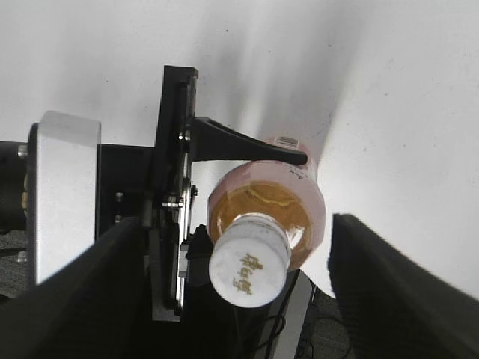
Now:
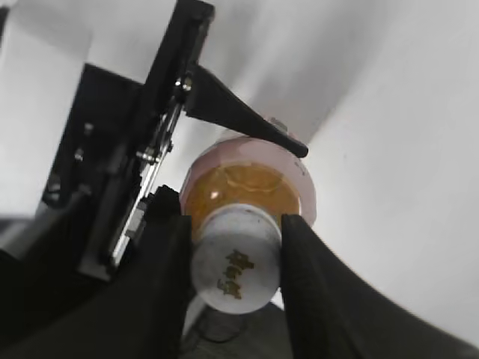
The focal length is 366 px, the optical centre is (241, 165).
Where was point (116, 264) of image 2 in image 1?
[181, 305]
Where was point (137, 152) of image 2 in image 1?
[163, 204]
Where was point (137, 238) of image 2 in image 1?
[187, 276]
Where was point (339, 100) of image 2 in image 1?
[338, 102]
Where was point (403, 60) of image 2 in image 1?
[384, 47]
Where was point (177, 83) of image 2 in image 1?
[180, 137]
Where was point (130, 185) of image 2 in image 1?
[169, 233]
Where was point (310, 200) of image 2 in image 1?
[314, 199]
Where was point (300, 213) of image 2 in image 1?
[307, 212]
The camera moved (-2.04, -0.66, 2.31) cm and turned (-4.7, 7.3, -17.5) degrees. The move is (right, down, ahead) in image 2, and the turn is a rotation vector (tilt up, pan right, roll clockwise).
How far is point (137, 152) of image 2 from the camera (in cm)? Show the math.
Same point in image 1: (163, 204)
Lens distortion: small
With the camera's turn undone = (163, 204) rotated by (4.7, -7.3, 17.5) degrees = (110, 142)
Shift in x = 110 - 137 = -27 px
Pixels from centre = 110 - 241 = -131 px
Depth = (focal length × move right - pixels from centre × move ahead) / shift = (366 × (-2.04) - (-131) × 2.31) / (-27) = (-746.64 - (-302.61)) / (-27) = -444.03 / (-27) = 16.4 cm
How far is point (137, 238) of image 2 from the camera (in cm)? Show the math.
Same point in image 1: (187, 276)
Lens distortion: small
With the camera's turn undone = (187, 276) rotated by (4.7, -7.3, 17.5) degrees = (113, 219)
Shift in x = 113 - 137 = -24 px
Pixels from centre = 113 - 241 = -128 px
Depth = (focal length × move right - pixels from centre × move ahead) / shift = (366 × (-2.04) - (-128) × 2.31) / (-24) = (-746.64 - (-295.68)) / (-24) = -450.96 / (-24) = 18.8 cm
